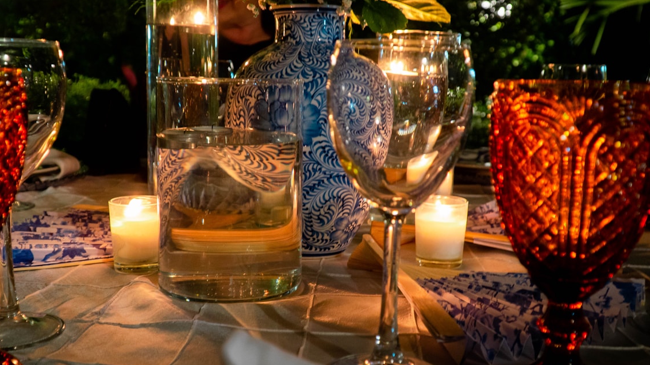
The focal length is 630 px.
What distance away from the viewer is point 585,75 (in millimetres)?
888

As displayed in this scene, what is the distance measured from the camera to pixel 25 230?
0.91 meters

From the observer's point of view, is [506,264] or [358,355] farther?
[506,264]

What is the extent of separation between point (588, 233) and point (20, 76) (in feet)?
1.42

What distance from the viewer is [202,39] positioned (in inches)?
41.2

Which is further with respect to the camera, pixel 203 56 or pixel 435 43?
pixel 203 56

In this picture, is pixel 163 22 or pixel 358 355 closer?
pixel 358 355

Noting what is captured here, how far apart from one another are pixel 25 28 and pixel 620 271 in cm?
299

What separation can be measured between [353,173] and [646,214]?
0.22 m

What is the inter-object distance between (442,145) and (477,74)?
12.2 feet

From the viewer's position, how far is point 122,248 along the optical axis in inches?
30.7

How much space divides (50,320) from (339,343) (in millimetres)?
284

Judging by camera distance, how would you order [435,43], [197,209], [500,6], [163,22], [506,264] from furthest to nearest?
[500,6] > [163,22] > [506,264] > [197,209] > [435,43]

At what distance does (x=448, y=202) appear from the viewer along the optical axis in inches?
33.8

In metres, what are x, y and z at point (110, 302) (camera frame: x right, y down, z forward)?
(-0.23, 0.13, 0.67)

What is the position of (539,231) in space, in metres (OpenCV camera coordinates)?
(0.15, 0.04, 0.46)

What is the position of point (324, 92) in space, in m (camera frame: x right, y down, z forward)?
(0.00, -0.13, 0.87)

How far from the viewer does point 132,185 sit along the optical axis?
1.35m

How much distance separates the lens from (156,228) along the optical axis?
2.62 feet

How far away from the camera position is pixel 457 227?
32.2 inches

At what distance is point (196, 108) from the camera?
2.38 ft

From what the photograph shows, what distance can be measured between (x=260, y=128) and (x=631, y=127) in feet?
1.34

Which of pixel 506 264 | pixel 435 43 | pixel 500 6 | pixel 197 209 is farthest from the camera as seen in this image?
pixel 500 6
